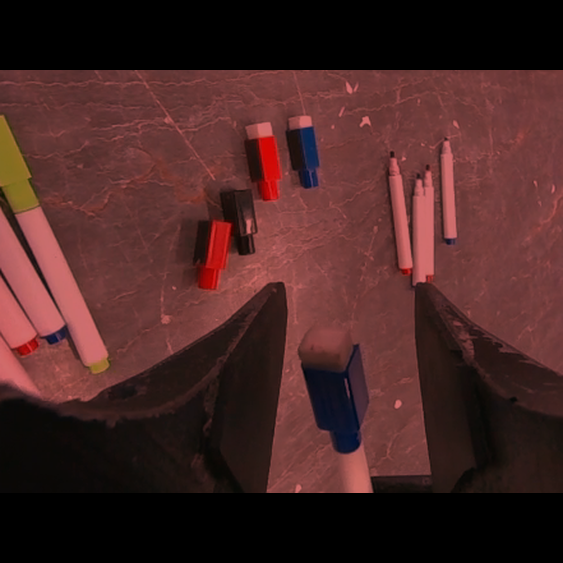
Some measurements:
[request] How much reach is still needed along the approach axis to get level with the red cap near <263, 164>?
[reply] 11.0 centimeters
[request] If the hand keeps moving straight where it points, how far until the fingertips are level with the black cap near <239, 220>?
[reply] 8.1 centimeters
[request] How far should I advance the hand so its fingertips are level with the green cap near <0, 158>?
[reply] 5.2 centimeters
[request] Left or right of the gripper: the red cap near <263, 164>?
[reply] left
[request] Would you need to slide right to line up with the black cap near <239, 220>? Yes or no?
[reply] no
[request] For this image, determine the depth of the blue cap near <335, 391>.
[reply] 12.6 centimeters
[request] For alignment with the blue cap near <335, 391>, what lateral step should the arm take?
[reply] 0.3 centimeters to the left
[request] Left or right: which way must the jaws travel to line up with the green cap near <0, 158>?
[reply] left
